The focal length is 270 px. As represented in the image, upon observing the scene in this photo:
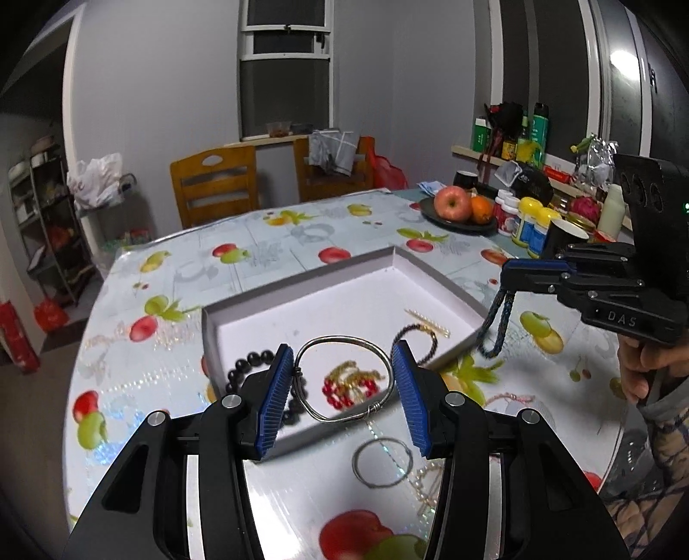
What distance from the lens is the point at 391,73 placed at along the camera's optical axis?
1.182 meters

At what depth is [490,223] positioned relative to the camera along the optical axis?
0.555 metres

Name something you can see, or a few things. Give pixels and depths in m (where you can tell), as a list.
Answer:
- dark blue beaded bracelet (497,325)
- slim dark bracelet (415,338)
- silver wire bangle (344,378)
- shallow grey tray (301,282): 0.348 m

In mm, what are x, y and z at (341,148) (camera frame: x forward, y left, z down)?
(1193, 16, -673)

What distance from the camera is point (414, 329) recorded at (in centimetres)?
30.8

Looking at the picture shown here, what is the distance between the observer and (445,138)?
3.520 ft

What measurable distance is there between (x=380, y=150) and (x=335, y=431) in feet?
5.196

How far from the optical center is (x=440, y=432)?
0.067 meters

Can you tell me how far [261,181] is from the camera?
1279 millimetres

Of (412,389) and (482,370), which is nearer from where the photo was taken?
(412,389)

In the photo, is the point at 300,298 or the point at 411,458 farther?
the point at 300,298

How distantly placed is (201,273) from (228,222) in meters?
0.224

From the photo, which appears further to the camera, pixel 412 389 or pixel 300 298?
pixel 300 298

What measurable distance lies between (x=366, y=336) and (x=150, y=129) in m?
1.344

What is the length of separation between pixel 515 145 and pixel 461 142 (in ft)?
0.906

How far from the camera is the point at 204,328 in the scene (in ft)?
0.873

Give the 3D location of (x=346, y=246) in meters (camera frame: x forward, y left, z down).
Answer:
(0.489, -0.003, -0.071)

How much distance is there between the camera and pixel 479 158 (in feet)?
3.023
